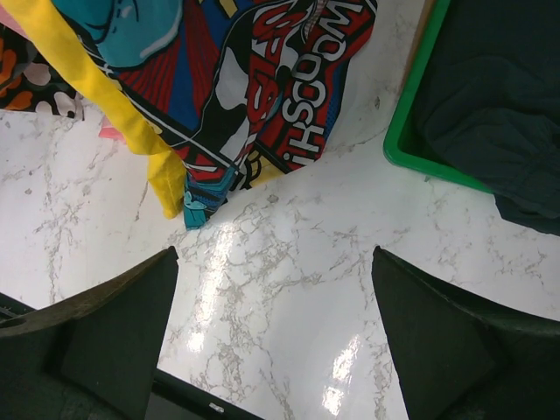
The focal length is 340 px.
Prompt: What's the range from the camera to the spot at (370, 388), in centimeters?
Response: About 34.0 cm.

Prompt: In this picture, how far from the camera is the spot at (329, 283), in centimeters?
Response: About 35.8 cm.

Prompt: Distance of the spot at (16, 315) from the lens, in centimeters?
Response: About 45.0 cm.

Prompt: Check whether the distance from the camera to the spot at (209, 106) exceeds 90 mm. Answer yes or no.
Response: Yes.

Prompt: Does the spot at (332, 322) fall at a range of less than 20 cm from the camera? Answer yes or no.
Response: No.

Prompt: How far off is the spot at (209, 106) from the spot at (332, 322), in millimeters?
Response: About 253 mm.

